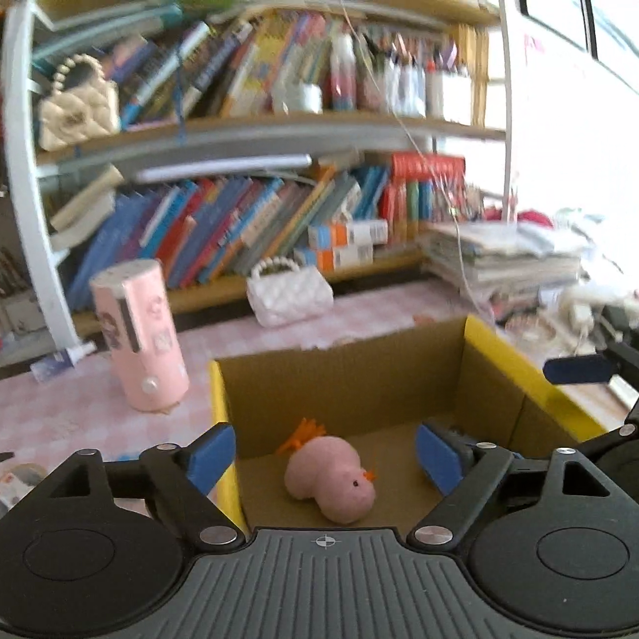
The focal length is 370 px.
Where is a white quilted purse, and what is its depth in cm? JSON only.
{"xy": [289, 295], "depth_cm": 55.7}
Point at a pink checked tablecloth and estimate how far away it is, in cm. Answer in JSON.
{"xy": [56, 408], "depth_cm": 39.1}
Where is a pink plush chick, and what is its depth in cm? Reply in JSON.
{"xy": [332, 479], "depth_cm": 26.4}
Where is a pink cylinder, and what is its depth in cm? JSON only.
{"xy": [142, 339], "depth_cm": 35.0}
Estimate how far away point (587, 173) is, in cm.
124.8
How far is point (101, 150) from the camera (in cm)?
42.2
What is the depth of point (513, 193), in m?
0.726
